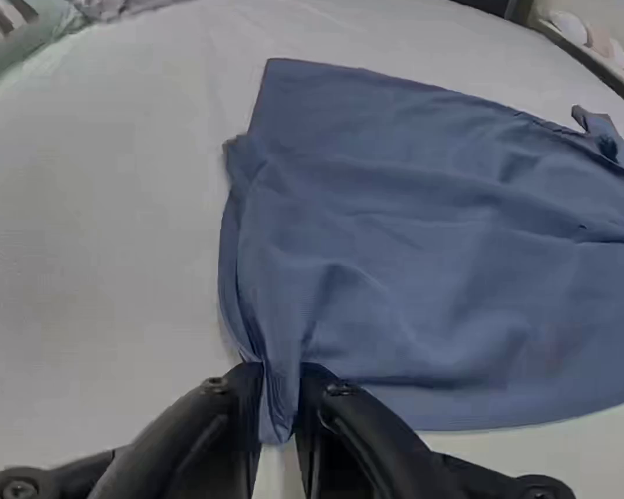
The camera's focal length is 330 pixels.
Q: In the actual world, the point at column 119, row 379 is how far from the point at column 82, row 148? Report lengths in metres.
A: Approximately 0.177 m.
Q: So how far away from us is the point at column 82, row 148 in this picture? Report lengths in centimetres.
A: Estimated at 19.9 cm.
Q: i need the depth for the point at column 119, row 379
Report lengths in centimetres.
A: 12.3 cm, roughly.
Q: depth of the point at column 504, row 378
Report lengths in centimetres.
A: It's roughly 15.5 cm from the lens.
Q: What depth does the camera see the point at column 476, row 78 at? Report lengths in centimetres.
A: 38.1 cm, roughly.
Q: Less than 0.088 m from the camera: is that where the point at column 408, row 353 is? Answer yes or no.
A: no
